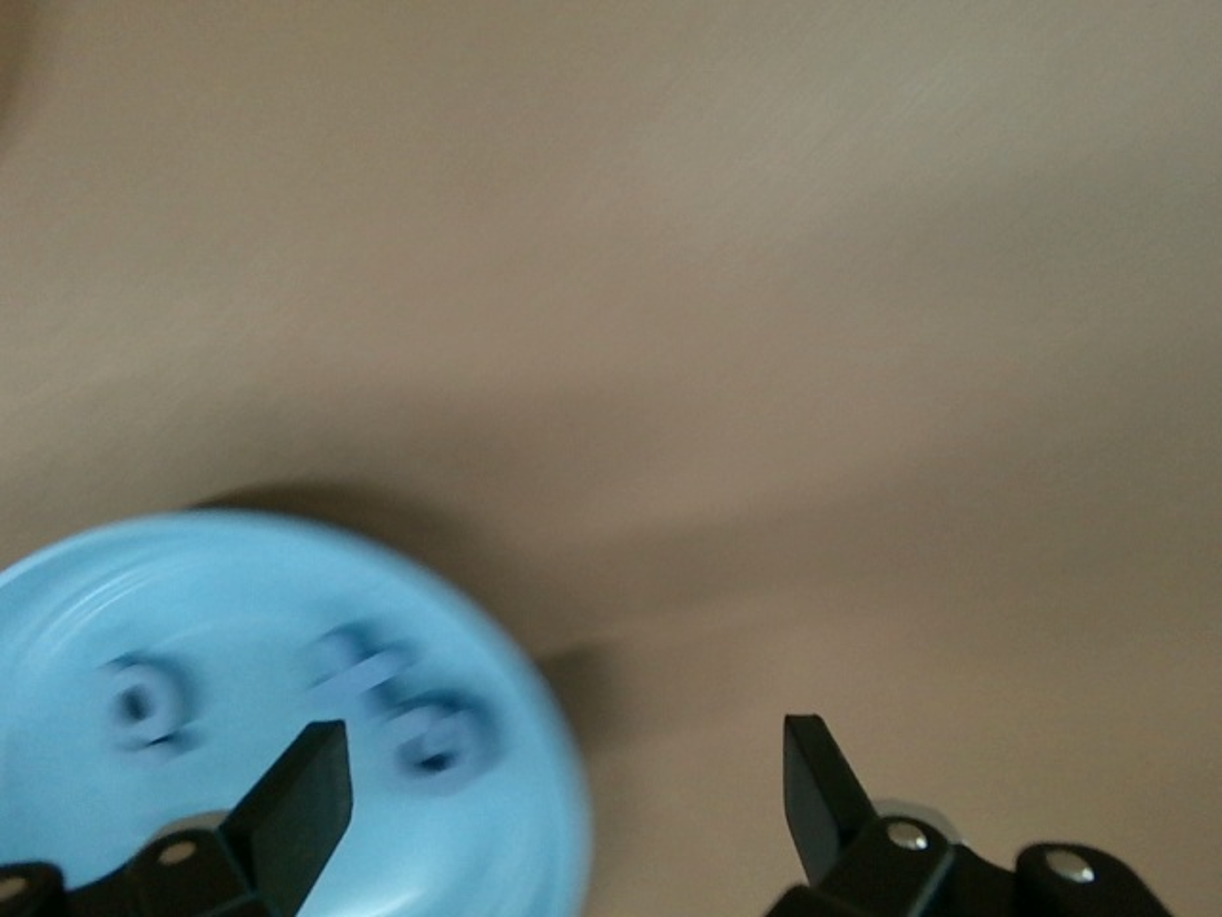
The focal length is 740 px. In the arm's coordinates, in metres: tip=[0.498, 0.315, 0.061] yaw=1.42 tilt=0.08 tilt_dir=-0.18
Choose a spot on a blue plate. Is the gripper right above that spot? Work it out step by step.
Blue plate: pixel (172, 644)
Spot straight below the gripper: (578, 611)
Offset right in the picture ≈ -0.123 m
Offset up in the picture ≈ -0.005 m
Picture right, in the arm's axes = (cos(yaw), sin(yaw)) = (cos(1.42), sin(1.42)) = (0.150, 0.989)
Picture up, in the arm's axes = (-sin(yaw), cos(yaw)) = (-0.989, 0.150)
Move = offset right × picture right + offset up × picture up = -0.123 × (0.150, 0.989) + (-0.005) × (-0.989, 0.150) = (-0.014, -0.122) m
Goal = tip + move = (0.498, 0.315) + (-0.014, -0.122) = (0.484, 0.193) m
Length of the move = √((-0.014)² + (-0.122)²) = 0.123 m
Lined up (within 0.02 m)? 0.123 ≥ 0.02, so no
